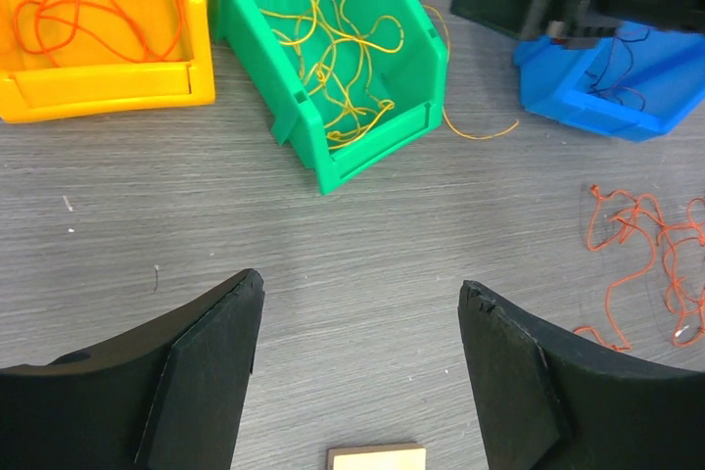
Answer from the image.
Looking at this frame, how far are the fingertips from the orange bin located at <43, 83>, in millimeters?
227 mm
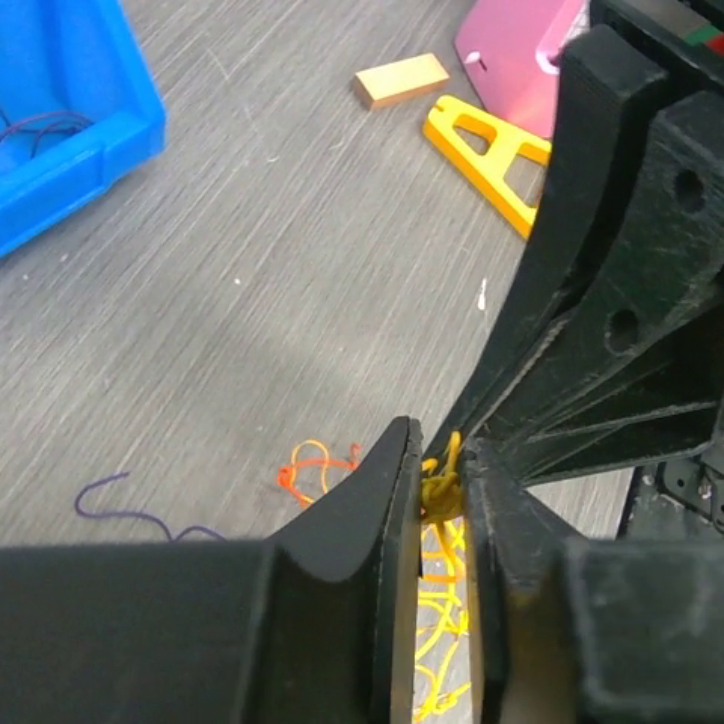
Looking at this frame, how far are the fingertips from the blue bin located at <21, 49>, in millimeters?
372 mm
